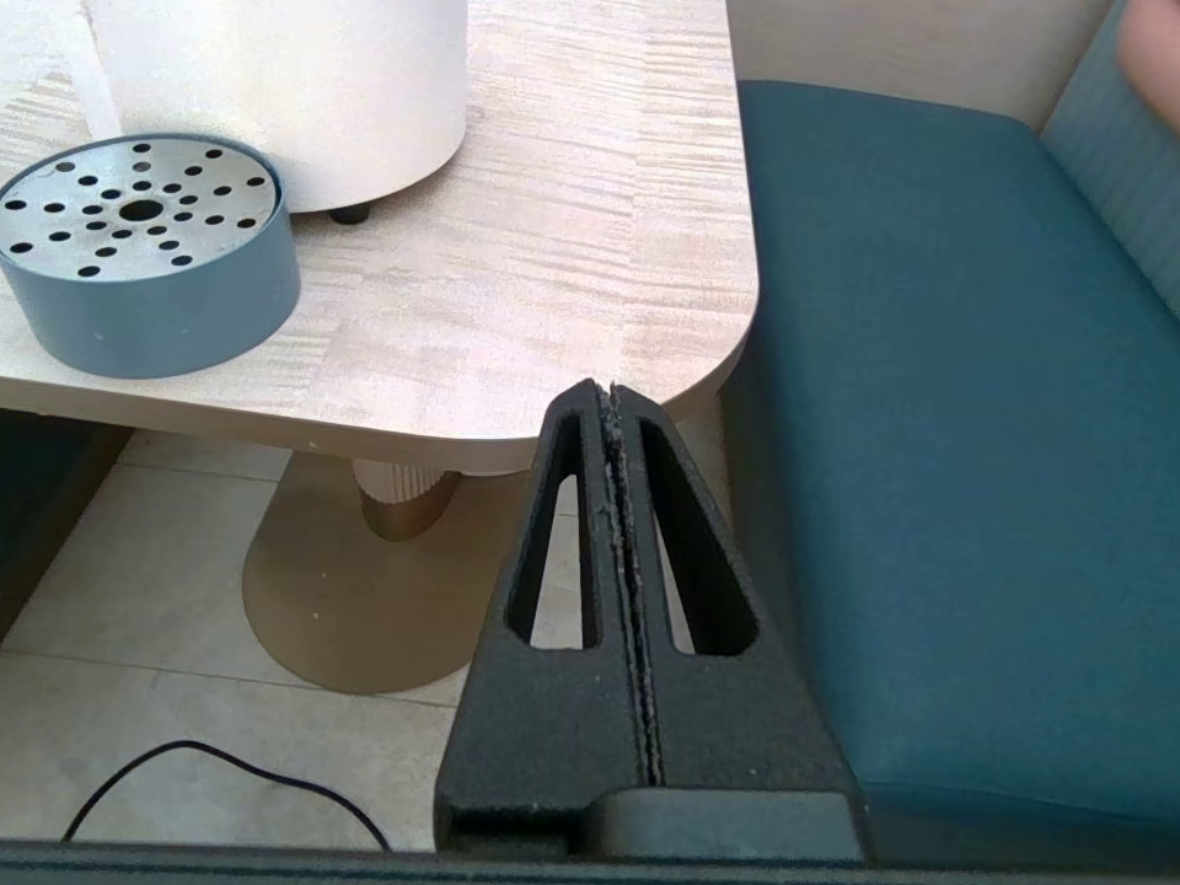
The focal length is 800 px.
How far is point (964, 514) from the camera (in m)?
0.645
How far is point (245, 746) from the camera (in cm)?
92.3
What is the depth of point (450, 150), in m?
0.444
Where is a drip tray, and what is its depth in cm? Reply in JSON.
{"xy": [139, 251], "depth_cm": 31.9}
